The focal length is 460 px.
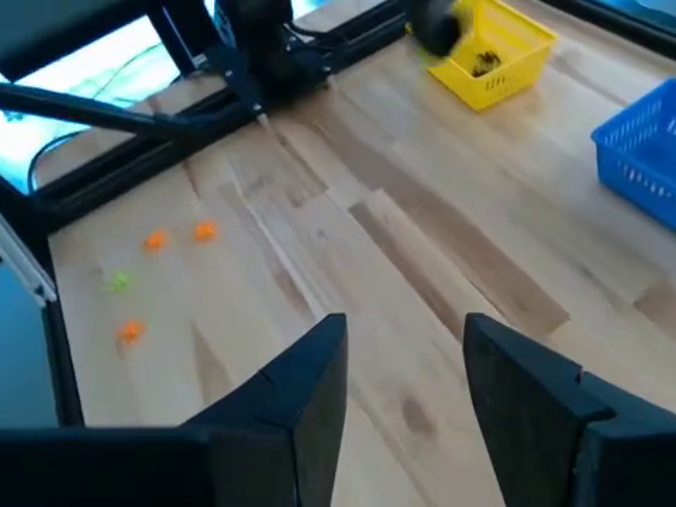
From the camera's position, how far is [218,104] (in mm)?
651

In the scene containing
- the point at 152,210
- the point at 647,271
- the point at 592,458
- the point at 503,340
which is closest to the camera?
the point at 592,458

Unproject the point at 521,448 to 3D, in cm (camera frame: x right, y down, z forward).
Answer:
(3.1, 3.3, 7.4)

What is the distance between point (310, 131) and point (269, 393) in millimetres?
545

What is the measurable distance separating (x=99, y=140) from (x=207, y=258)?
32.6 cm

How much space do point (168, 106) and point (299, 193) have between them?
30.9 centimetres

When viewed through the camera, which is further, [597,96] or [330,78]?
[330,78]

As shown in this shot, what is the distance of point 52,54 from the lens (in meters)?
0.851

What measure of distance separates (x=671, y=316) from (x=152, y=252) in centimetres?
51.2

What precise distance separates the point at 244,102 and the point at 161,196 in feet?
0.542

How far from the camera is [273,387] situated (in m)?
0.070

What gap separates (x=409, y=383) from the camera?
37.2cm

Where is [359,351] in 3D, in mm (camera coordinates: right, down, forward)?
(20, 85, 399)

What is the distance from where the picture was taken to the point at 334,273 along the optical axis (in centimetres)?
45.2

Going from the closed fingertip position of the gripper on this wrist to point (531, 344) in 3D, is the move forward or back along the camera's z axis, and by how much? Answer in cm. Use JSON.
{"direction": "back", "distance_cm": 2.3}

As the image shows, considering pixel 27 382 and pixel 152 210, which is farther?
pixel 152 210

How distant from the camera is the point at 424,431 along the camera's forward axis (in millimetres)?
348

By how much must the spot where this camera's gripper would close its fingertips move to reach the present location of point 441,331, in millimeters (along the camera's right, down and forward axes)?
(72, 48, 282)

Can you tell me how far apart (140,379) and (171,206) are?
218 millimetres

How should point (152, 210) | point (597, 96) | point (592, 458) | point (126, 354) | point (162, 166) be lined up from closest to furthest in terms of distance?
point (592, 458) < point (126, 354) < point (597, 96) < point (152, 210) < point (162, 166)

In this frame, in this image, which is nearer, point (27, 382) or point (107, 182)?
point (27, 382)

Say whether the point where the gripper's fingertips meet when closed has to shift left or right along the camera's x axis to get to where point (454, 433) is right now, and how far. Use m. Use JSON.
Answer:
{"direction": "right", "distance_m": 0.071}

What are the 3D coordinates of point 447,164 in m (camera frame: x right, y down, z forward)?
(0.120, -0.098, 0.495)

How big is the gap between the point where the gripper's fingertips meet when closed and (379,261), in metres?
0.339

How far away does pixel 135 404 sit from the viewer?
0.427m

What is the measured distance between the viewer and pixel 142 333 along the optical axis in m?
0.471

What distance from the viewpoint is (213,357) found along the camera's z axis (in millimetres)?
434
